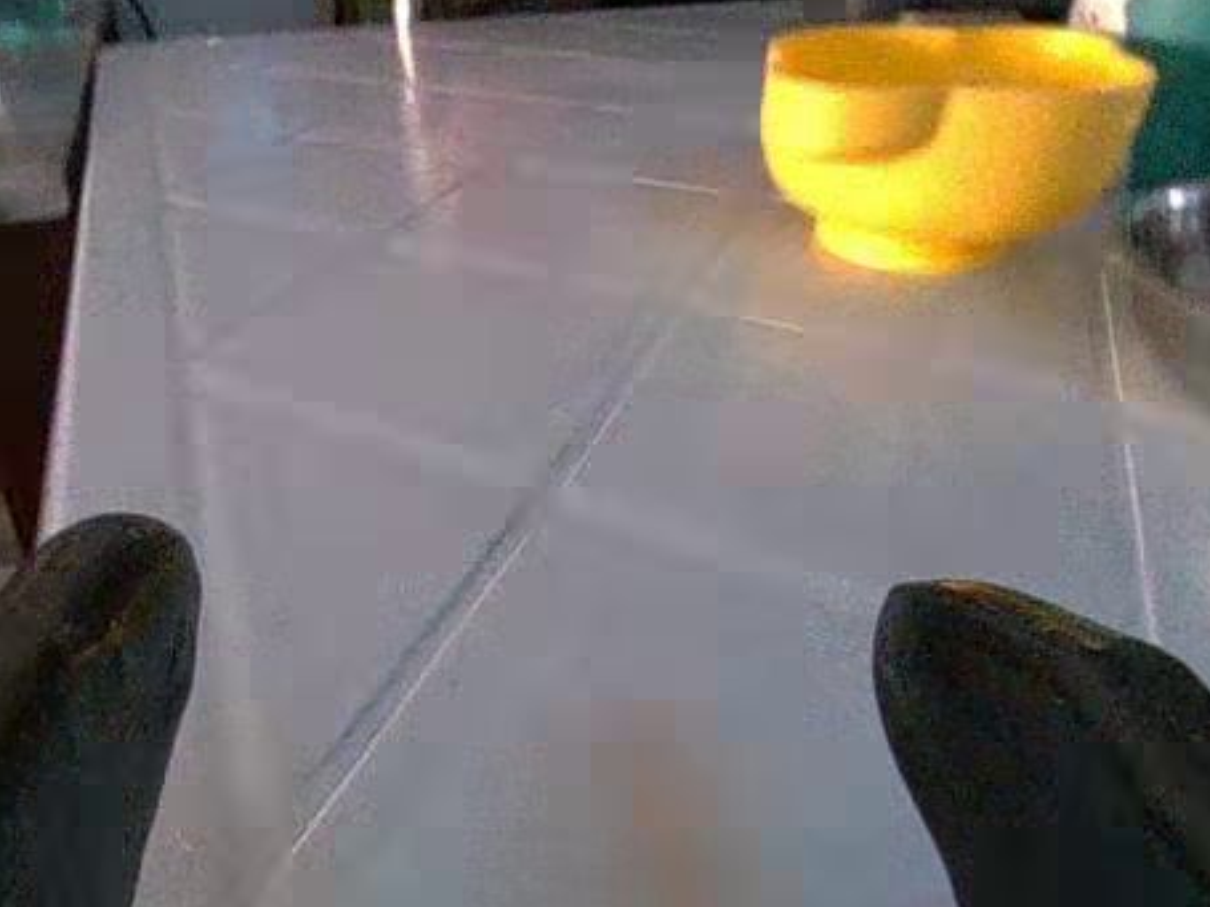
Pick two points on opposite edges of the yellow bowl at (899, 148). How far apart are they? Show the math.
Physical span ≈ 9.3 cm
Edge pixels: (764, 146), (1125, 152)
Apparent span = √((1125 − 764)² + (152 − 146)²) = 361 px
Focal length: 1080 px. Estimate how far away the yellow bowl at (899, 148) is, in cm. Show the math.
Distance = focal length × physical span ÷ apparent span = 1080 × 9.3 ÷ 361 = 27.8 cm
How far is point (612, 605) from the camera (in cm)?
19.2
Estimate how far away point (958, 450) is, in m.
0.23
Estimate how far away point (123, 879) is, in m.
0.08
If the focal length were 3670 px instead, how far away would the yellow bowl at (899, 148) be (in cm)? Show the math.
Distance = focal length × physical span ÷ apparent span = 3670 × 9.3 ÷ 361 = 94.5 cm
